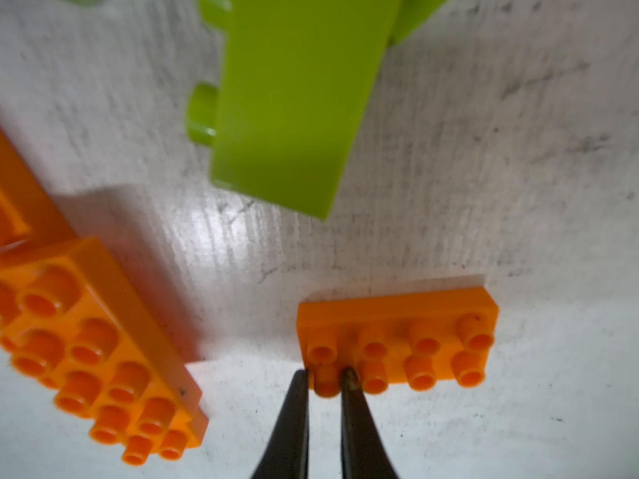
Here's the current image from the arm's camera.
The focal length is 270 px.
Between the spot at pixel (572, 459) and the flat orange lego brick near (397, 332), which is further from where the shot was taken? the spot at pixel (572, 459)
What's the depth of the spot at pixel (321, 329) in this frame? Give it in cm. approx. 8.8 centimeters
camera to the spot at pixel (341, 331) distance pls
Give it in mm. approx. 88 millimeters
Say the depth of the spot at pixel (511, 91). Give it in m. approx. 0.066 meters
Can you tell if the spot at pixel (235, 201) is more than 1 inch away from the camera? yes
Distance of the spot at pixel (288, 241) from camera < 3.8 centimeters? no
